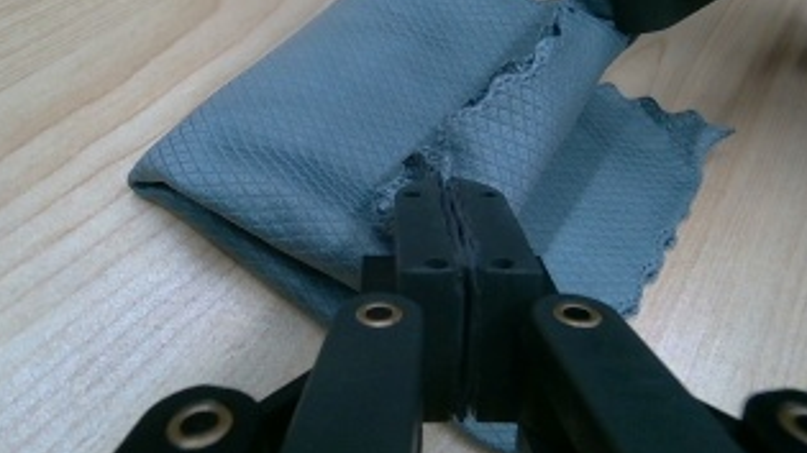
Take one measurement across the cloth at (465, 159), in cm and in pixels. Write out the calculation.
True size ≈ 11.9 cm
Edges: (293, 39), (643, 284)
Size in the image = √((643 − 293)² + (284 − 39)²) = 427 px
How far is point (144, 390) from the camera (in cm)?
11.4
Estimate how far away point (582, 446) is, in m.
0.056
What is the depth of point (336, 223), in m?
0.109
